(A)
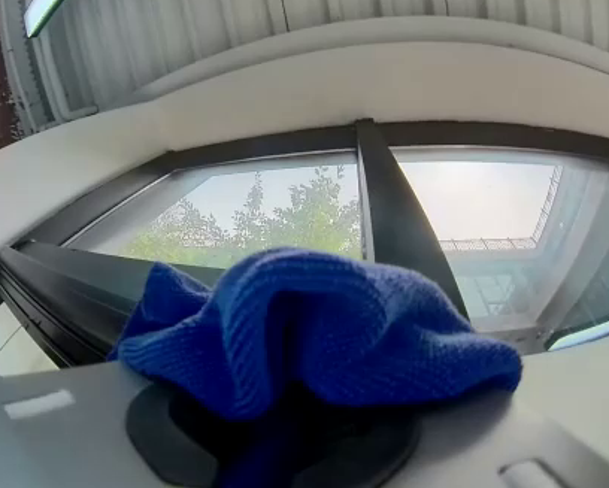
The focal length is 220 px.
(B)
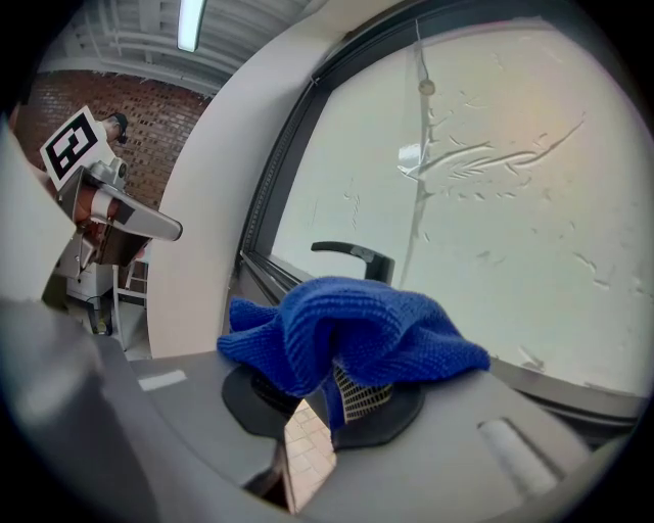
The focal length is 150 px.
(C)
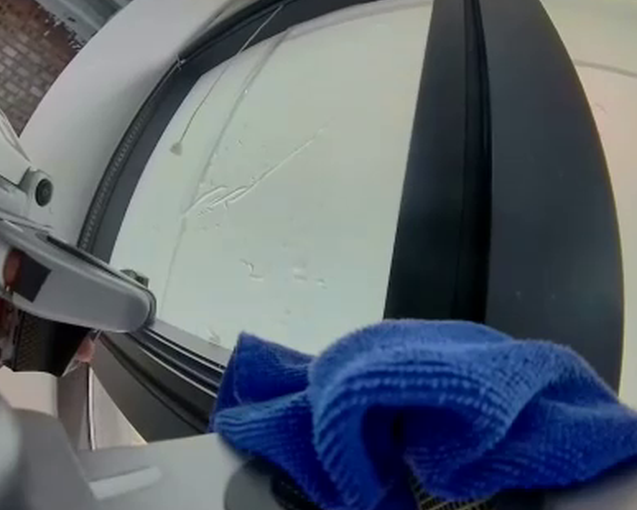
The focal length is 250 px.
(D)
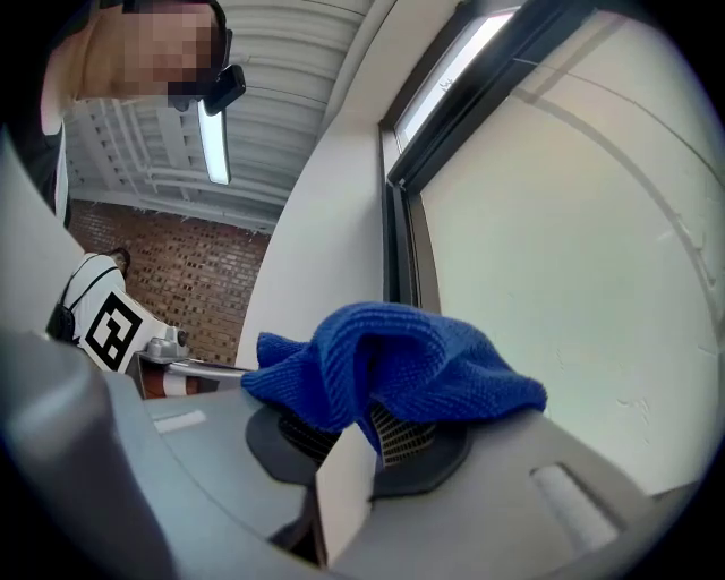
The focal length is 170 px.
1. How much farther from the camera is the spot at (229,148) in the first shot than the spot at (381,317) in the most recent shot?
0.857 m
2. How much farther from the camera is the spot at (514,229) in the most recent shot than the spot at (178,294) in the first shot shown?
0.125 m
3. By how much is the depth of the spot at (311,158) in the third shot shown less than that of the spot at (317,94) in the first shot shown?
0.438 m
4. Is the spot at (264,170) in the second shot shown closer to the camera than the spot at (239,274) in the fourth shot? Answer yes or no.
yes
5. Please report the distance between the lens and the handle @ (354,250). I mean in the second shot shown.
approximately 0.164 m
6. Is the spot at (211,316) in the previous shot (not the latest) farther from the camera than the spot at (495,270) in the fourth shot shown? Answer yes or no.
yes
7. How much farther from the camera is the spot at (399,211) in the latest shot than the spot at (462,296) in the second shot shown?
0.305 m
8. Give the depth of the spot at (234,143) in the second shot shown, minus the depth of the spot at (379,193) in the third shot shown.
0.158 m
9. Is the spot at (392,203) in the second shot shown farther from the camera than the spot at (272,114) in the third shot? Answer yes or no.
no
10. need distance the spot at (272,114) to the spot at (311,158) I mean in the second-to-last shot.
approximately 0.162 m
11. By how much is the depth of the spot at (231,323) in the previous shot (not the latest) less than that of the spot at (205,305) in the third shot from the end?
0.158 m
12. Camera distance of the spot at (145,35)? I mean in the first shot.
approximately 0.802 m
